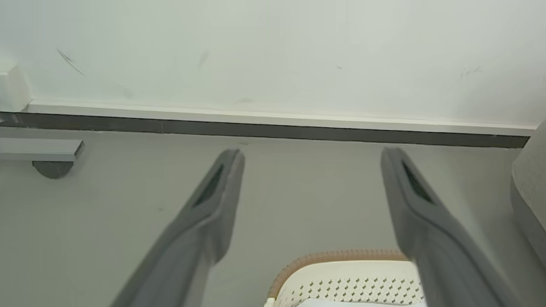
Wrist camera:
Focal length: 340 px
Would you say the spot at pixel [453, 113] lies more than 200 centimeters from where the camera is? Yes or no? No.
From where this photo was taken, how far away is the spot at pixel [173, 70]? 72.9 centimeters.
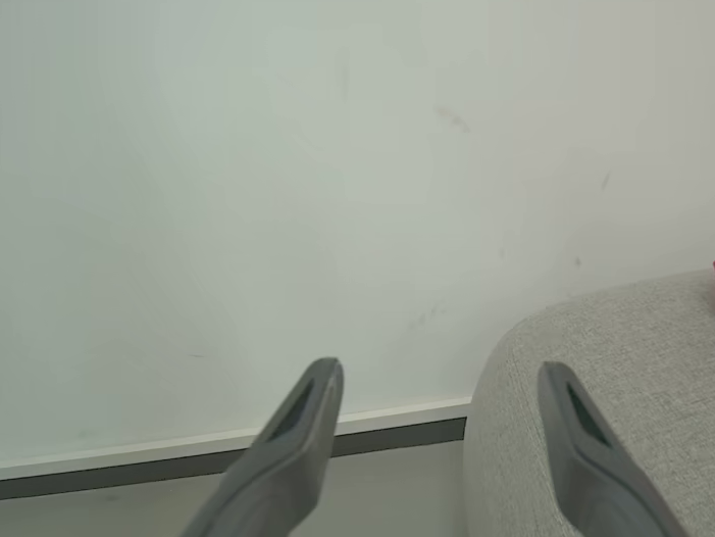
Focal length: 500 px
Would you say the spot at pixel [83, 220] lies more than 29 centimeters from where the camera is? Yes or no? Yes.
From where this photo was taken, how far away is the dark baseboard located at [101, 476]? 76.3 centimeters.
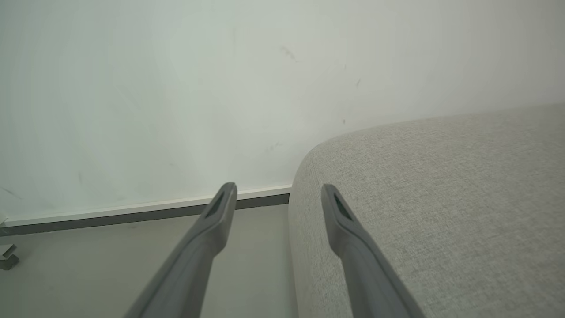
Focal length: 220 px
Would you say the white wall located at [176, 88] lies more than 100 centimeters from where the camera is? Yes or no? No.
From where this photo was taken, how far away is the seat located at [441, 185]? 18.2 centimeters.
